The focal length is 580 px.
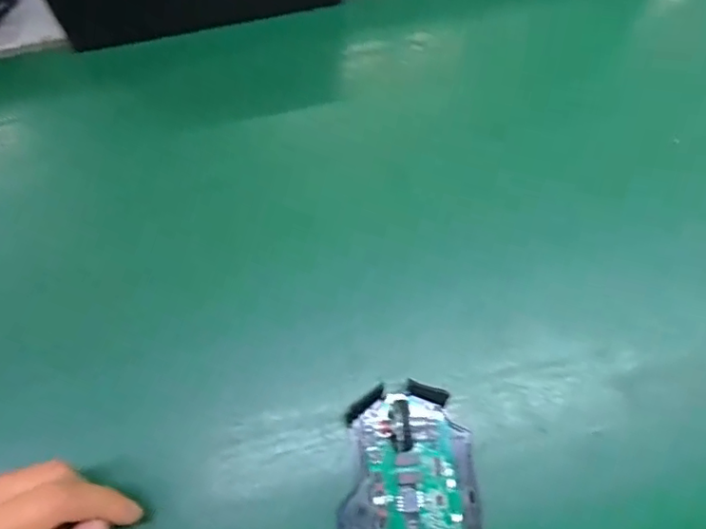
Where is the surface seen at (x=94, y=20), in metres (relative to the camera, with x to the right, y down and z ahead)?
(-0.164, -0.152, 0.377)

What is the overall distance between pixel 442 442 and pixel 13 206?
1.089 feet

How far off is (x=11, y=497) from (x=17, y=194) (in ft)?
0.776

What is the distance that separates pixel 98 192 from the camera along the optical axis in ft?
1.426

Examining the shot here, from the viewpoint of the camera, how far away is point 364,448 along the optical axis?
11.74 inches

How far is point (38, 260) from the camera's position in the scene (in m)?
0.427

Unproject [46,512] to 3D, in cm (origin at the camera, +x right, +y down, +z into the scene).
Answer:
(-13.5, 11.0, 24.2)

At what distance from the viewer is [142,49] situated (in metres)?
0.388

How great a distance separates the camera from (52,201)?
0.419 m

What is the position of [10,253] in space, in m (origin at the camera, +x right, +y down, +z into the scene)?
(-0.248, -0.006, 0.416)

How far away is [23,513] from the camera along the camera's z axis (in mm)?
238

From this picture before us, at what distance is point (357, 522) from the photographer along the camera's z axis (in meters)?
0.290

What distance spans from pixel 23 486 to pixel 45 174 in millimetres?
241

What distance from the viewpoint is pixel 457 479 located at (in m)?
0.298

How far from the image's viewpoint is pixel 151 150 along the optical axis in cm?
43.5
